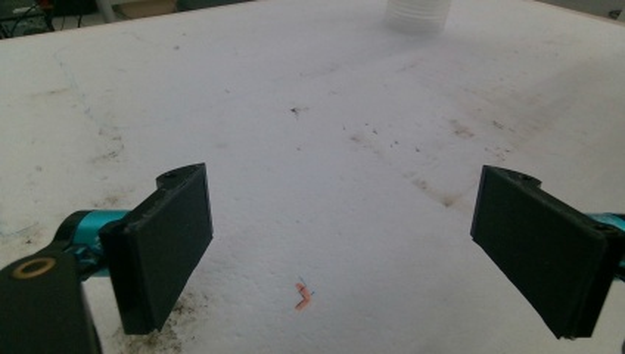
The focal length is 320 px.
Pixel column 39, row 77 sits 24.8 centimeters from the camera.
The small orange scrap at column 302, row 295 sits 13.1 centimeters from the camera.
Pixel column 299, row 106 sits 23.6 centimeters from the camera.
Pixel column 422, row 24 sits 35.0 centimeters from the camera.
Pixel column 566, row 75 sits 30.3 centimeters from the camera.
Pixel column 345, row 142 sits 20.8 centimeters from the camera.
